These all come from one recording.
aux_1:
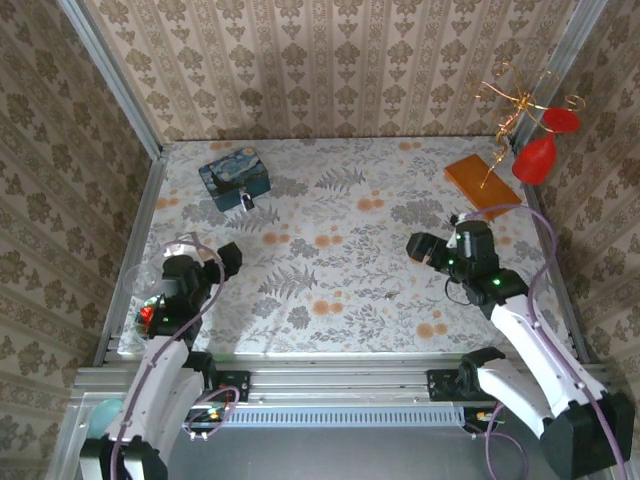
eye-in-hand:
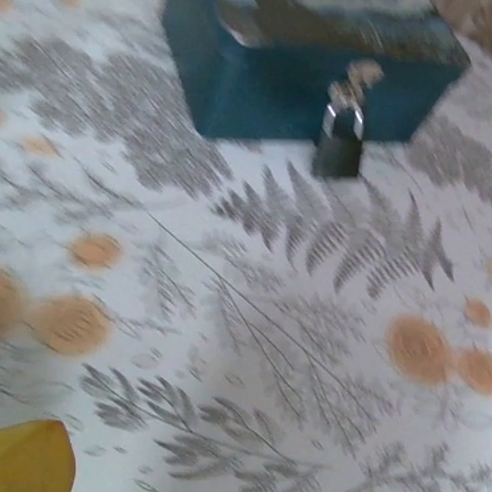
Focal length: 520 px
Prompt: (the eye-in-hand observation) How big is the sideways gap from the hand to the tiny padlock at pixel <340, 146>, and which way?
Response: Right by 0.010 m.

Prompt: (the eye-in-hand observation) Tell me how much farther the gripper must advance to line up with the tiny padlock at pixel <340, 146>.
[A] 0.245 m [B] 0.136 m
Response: [A] 0.245 m

